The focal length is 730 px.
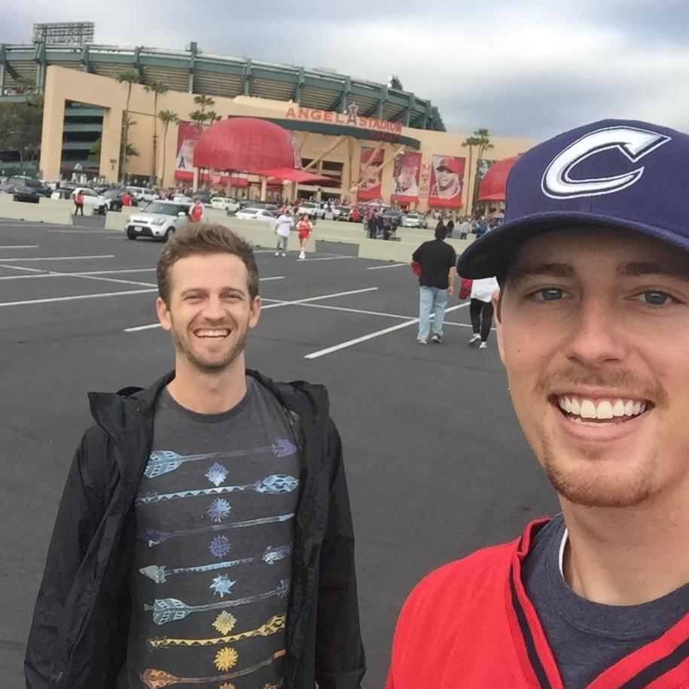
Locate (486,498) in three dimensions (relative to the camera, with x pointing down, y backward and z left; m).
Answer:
(1.07, -5.12, -0.99)

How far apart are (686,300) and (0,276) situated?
14.8 m

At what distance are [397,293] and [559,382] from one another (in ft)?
55.6

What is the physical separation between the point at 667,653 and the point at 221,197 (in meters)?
62.1

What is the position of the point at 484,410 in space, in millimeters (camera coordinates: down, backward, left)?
(689, -7695, -1473)

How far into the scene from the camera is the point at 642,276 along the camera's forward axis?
1.05 m

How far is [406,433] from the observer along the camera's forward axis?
258 inches

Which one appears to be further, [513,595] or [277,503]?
[277,503]

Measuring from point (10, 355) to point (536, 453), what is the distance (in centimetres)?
814

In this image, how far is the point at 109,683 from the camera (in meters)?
2.10

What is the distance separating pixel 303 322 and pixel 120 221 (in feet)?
73.8

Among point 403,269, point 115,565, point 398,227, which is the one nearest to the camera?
point 115,565

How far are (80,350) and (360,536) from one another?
18.4 feet

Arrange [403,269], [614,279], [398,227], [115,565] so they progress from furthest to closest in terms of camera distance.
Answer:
[398,227] → [403,269] → [115,565] → [614,279]

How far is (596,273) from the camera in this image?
3.53 feet

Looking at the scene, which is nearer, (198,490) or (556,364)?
(556,364)

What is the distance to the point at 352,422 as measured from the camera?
672cm

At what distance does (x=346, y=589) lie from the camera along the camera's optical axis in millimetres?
2338

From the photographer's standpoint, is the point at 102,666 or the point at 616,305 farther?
the point at 102,666

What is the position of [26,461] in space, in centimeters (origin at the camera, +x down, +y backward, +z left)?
(83, -515, 224)

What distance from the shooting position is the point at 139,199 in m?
52.3

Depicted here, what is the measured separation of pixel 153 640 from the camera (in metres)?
2.04

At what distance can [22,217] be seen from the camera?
32906 mm
